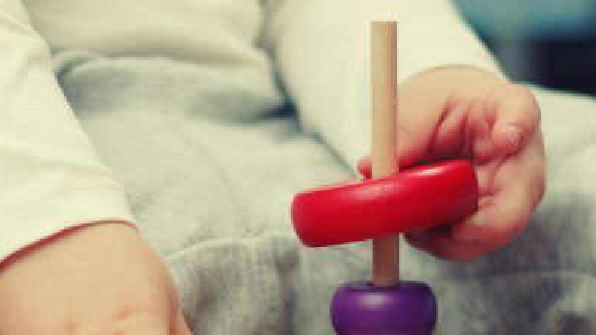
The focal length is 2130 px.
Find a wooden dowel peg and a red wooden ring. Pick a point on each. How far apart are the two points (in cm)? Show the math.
Wooden dowel peg: pixel (386, 141), depth ≈ 69.2 cm
Red wooden ring: pixel (386, 204), depth ≈ 67.0 cm
Gap across the image ≈ 2.2 cm
Depth gap = 69.2 − 67.0 = 2.2 cm
Total distance = √(gap across the image² + depth gap²) = √(2.2² + 2.2²) = 3.1 cm
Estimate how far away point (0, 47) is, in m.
0.70
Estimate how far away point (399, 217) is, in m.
0.67
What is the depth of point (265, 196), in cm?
76.5
